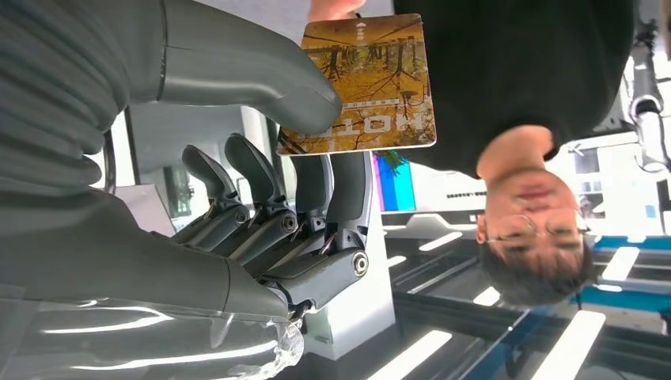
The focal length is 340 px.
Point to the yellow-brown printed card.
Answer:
(364, 82)

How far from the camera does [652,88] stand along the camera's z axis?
1.440 m
